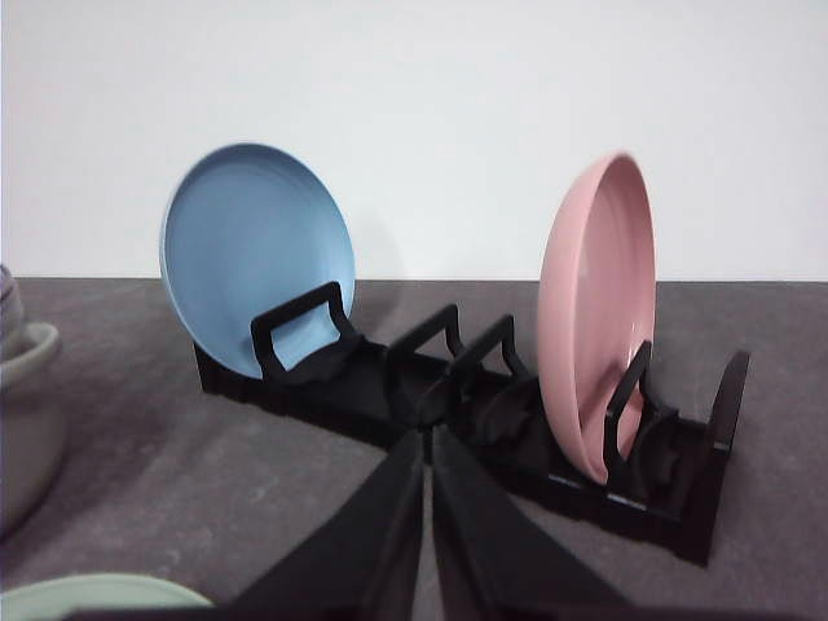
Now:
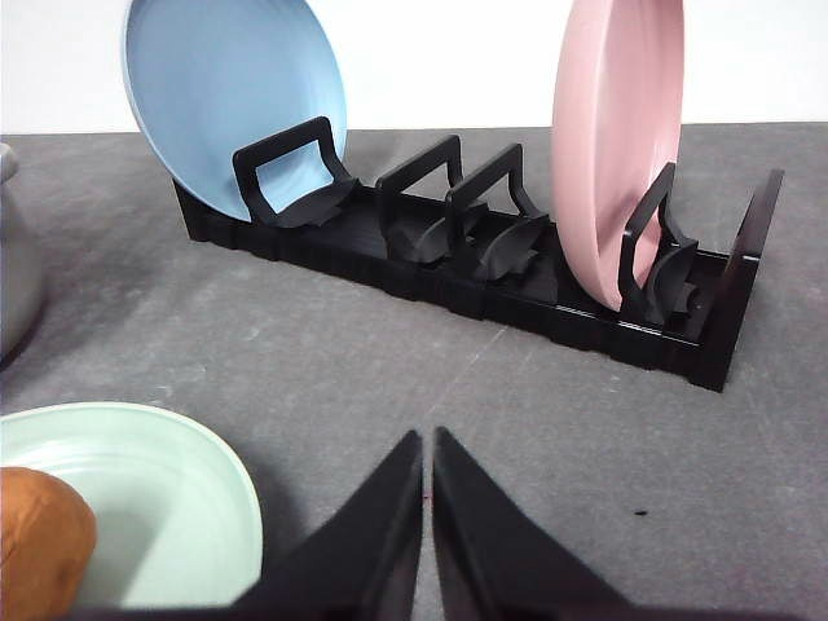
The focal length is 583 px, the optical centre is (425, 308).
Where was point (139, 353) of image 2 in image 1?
[149, 515]
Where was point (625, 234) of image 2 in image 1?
[607, 415]
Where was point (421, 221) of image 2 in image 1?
[420, 379]
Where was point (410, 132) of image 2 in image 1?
[411, 284]
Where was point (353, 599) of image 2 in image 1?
on the gripper
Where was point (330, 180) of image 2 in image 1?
[337, 336]
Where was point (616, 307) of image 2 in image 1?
[602, 481]
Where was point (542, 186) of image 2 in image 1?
[534, 343]
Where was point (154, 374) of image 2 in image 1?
[163, 538]
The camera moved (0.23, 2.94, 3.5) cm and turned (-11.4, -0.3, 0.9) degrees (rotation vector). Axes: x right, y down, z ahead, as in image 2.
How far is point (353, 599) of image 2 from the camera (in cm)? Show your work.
In image 1: it moves with the camera, so can't triangulate
Estimated depth ≈ 6.7 cm
